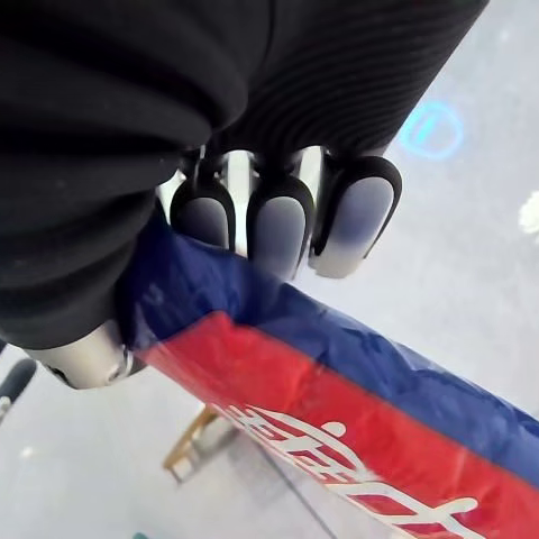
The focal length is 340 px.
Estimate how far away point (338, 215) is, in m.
0.092
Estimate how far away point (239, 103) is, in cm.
6.0
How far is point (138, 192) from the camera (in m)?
0.061
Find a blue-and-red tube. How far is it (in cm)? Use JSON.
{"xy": [361, 427], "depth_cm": 7.3}
